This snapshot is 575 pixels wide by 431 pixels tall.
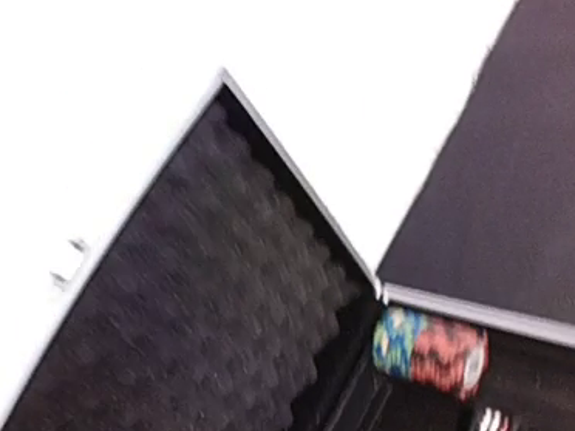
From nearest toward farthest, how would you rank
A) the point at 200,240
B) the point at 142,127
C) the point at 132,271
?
1. the point at 132,271
2. the point at 200,240
3. the point at 142,127

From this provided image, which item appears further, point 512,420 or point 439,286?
point 439,286

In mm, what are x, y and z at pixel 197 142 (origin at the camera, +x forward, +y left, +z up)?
(228, 40, 32)

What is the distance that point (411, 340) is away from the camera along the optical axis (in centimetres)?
31.2

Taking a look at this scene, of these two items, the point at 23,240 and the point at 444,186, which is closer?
the point at 23,240

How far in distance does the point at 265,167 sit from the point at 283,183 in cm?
1.5

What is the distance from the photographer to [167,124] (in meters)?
0.21

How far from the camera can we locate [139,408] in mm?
224

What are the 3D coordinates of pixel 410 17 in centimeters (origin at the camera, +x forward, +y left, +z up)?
(58.4, -14.5, 23.5)

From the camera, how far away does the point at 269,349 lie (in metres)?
0.29

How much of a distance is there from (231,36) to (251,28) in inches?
0.93

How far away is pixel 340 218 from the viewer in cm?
46.9

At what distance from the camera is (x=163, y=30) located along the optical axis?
370mm

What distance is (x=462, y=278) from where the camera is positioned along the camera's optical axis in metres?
0.37

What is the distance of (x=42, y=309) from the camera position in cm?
17.5

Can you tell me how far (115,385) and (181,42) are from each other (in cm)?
26.9

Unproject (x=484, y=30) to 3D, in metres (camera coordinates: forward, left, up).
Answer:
(0.523, -0.214, 0.203)

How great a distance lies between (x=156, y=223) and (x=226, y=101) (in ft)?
0.20

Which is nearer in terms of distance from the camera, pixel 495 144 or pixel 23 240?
pixel 23 240

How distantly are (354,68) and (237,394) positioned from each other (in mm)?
368

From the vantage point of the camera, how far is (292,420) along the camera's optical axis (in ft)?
1.05

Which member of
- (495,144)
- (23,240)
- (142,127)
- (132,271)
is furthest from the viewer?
(495,144)

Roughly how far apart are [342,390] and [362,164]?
0.786ft
